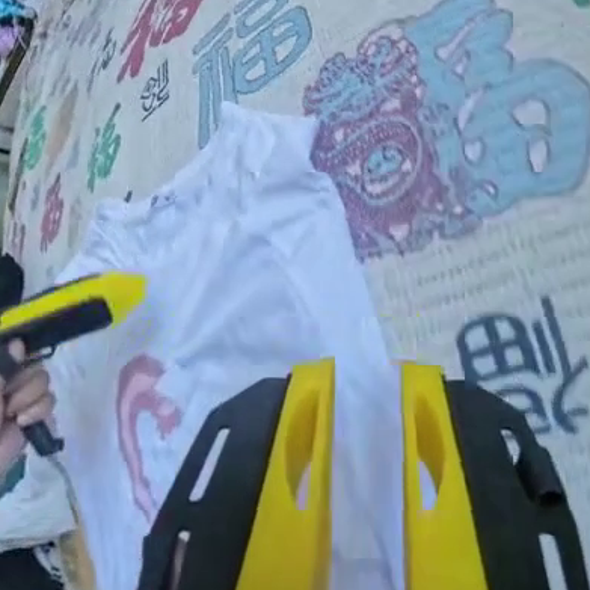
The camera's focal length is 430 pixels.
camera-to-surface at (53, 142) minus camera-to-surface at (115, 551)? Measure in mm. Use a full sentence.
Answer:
The offset in depth of the surface at (53, 142) relative to the surface at (115, 551) is 274 millimeters.
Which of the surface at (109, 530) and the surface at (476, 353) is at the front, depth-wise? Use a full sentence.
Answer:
The surface at (109, 530) and the surface at (476, 353) differ in depth, and the closer of them is the surface at (476, 353).
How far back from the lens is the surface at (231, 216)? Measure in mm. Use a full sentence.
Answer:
The surface at (231, 216) appears at a camera distance of 306 millimeters.
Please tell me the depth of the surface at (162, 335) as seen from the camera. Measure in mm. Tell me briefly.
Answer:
The surface at (162, 335) is at a depth of 355 millimeters.
